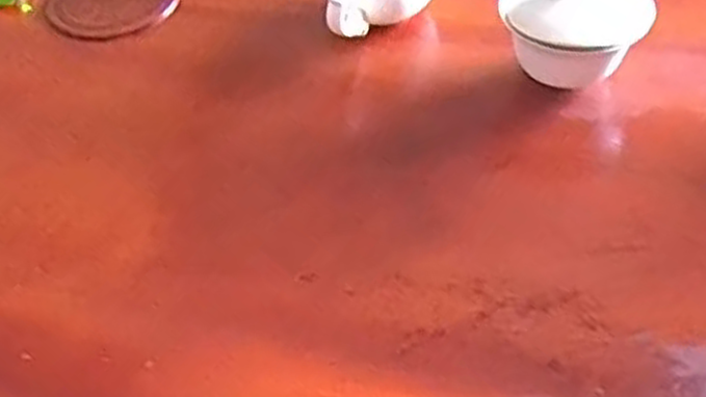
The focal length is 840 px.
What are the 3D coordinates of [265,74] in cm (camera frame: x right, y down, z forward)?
(-5.7, -8.1, 54.3)

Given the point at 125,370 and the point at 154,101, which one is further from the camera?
the point at 154,101

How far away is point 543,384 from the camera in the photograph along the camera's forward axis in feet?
1.248

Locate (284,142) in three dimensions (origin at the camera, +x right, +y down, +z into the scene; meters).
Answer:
(-0.042, -0.034, 0.505)

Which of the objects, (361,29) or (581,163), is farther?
(361,29)

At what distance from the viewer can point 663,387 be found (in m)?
0.381

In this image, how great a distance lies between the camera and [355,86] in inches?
21.68

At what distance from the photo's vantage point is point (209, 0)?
1.967 ft

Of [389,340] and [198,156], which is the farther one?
[198,156]

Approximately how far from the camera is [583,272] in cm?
42.5

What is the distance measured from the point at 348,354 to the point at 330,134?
163 mm

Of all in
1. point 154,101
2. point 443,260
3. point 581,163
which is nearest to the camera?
point 443,260

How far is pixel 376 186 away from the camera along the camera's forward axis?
0.477 meters

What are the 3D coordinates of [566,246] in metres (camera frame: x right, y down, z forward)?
(0.107, 0.024, 0.436)

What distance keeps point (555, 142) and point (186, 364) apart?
0.249 meters

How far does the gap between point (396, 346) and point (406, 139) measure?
154 mm

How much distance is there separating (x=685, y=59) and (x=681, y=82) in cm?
2.0

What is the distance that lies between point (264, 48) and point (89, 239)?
184 millimetres

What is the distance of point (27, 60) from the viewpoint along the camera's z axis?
0.547m

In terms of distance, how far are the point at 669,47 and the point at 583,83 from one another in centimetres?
7.6

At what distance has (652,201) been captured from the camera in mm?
459

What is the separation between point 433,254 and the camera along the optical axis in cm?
43.9

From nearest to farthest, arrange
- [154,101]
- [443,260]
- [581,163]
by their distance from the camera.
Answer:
1. [443,260]
2. [581,163]
3. [154,101]
